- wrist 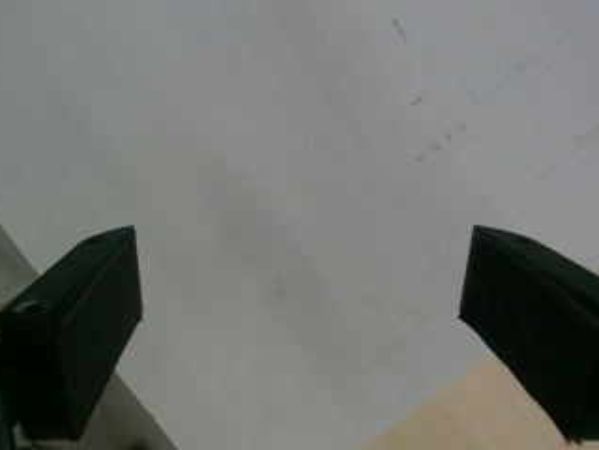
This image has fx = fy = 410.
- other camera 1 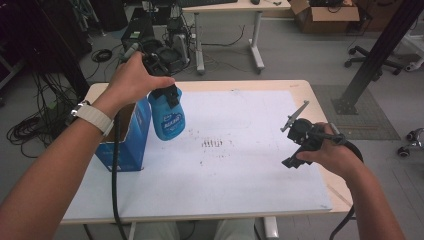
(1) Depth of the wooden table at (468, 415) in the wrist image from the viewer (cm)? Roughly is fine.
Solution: 25 cm
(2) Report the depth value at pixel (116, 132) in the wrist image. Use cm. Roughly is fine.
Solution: 21 cm
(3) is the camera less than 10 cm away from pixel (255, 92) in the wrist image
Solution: no
